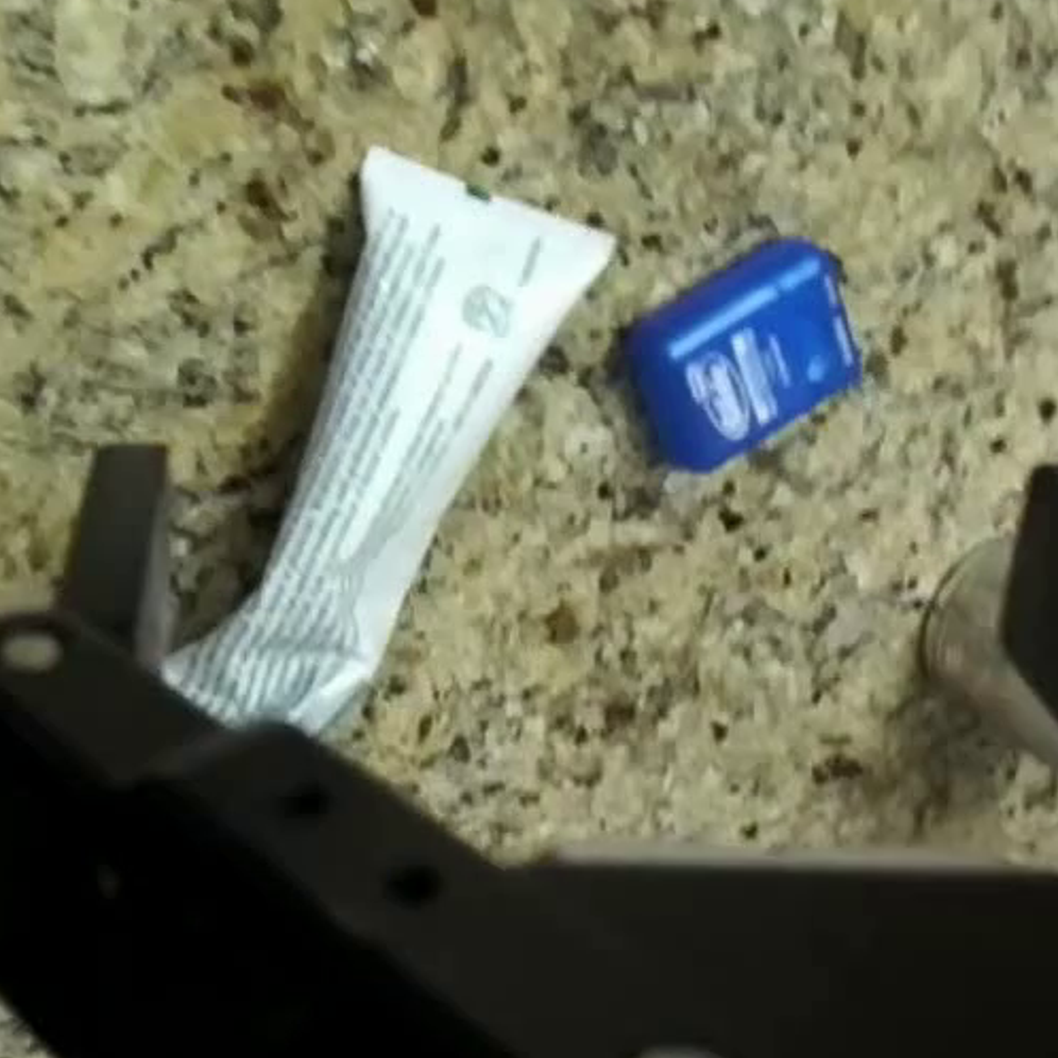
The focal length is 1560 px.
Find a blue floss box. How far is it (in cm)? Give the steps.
Position in the image: (746, 355)
Endpoints: (639, 419), (840, 296)
Span in pixels = √((840 - 639)² + (419 - 296)²) = 236 px
Real span ≈ 5.6 cm
Distance from the camera = focal length × real span / span in pixels = 1560 × 5.6 / 236 = 37.0 cm
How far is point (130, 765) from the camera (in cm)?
9.8
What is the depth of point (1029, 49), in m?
0.381
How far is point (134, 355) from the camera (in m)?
0.317
